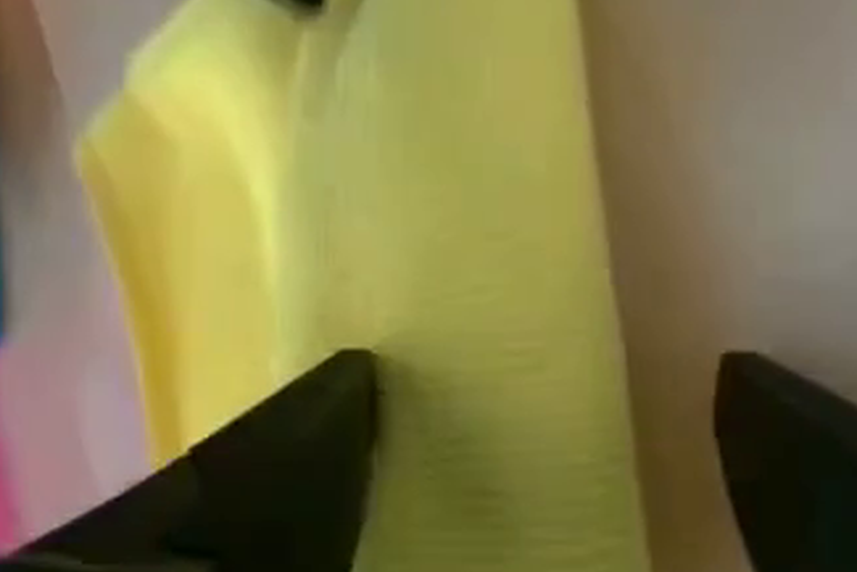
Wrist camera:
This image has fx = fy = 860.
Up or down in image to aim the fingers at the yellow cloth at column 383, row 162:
Up.
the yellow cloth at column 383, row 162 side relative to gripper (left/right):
Left.
